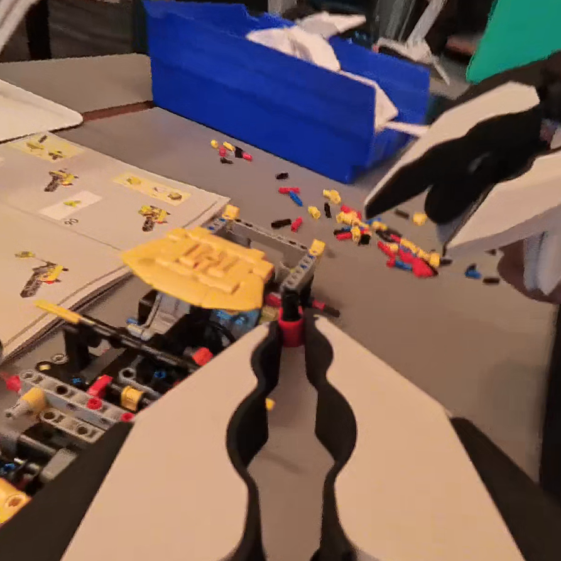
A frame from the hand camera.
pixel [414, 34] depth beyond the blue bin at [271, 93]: 103.3cm
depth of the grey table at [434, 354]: 34.4cm
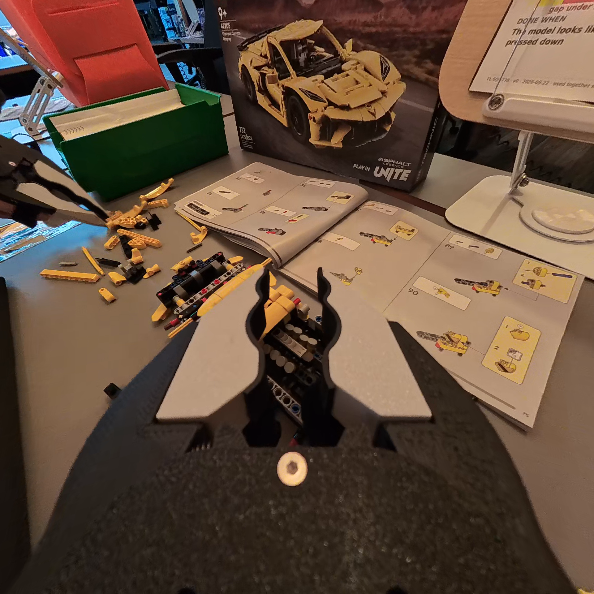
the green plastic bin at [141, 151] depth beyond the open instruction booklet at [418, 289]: 17.3cm
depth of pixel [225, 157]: 54.0cm
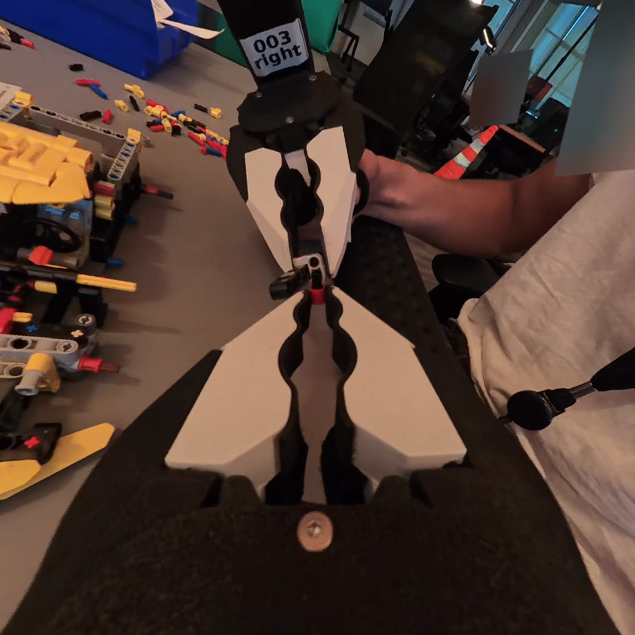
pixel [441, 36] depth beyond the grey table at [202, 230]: 73.8cm
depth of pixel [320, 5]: 105.5cm
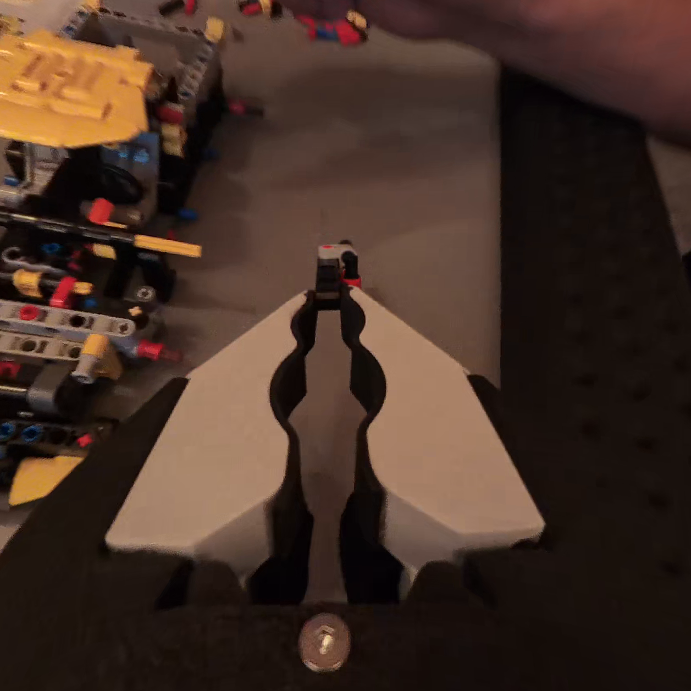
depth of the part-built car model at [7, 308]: 15.0cm
